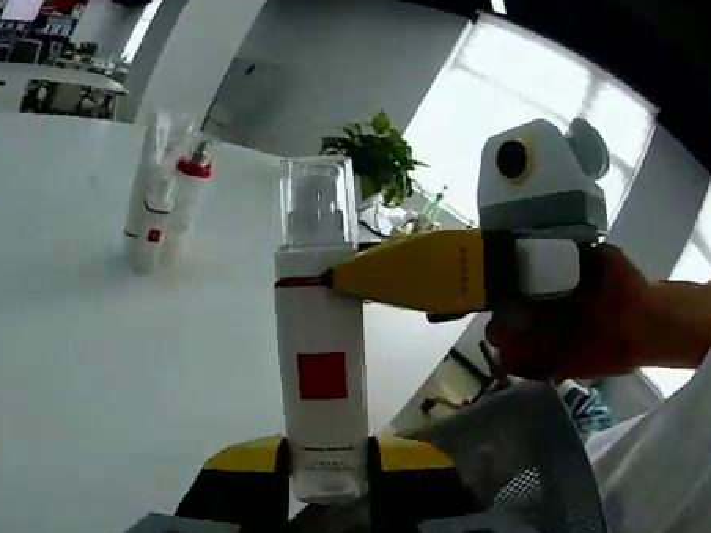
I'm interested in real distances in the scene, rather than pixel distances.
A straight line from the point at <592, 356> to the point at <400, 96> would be 2800 mm long.
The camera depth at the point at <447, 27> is 2289 mm.
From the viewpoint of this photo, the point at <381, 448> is 91 mm away.
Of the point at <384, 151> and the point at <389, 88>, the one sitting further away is the point at <389, 88>.
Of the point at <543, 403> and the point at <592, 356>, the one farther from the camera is the point at <543, 403>.
